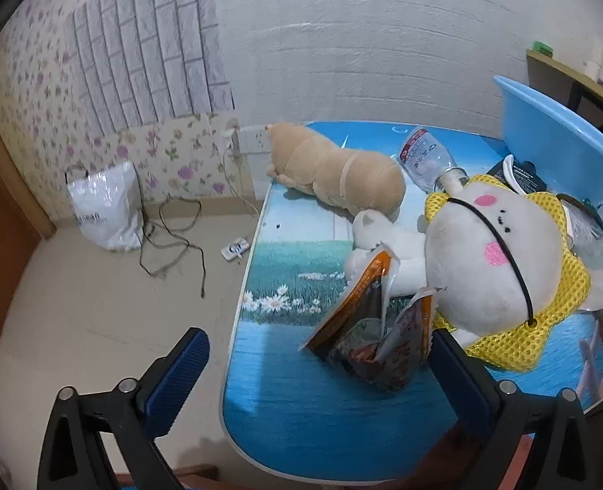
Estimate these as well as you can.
<question>Kindly provide the distance between the surface at x=445, y=257 and the surface at x=172, y=368. No need to be exact.</question>
<answer>My estimate is 5 inches.</answer>
<question>Give me the range from the camera to the surface at x=511, y=329. No need to be exact.</question>
<answer>Depth: 3 inches.</answer>
<question>Please determine how far apart the surface at x=313, y=416 and the surface at x=511, y=329 are. No need to be exact.</question>
<answer>Straight line: 4 inches.</answer>
<question>I want to know how far the surface at x=172, y=368 is from the camera. No need to be exact.</question>
<answer>Close to 3 inches.</answer>
<question>How far back from the lens is the surface at x=134, y=176? No need to be exact.</question>
<answer>The camera is 34 inches from the surface at x=134, y=176.</answer>
<question>distance camera the surface at x=313, y=416
No need to be exact.</question>
<answer>Maybe 4 inches.</answer>
<question>Distance of the surface at x=374, y=389 from the lens? No need to be exact.</question>
<answer>Close to 4 inches.</answer>
<question>What distance separates the surface at x=374, y=389 from the surface at x=134, y=176? No need to be exact.</question>
<answer>Roughly 44 inches in a straight line.</answer>
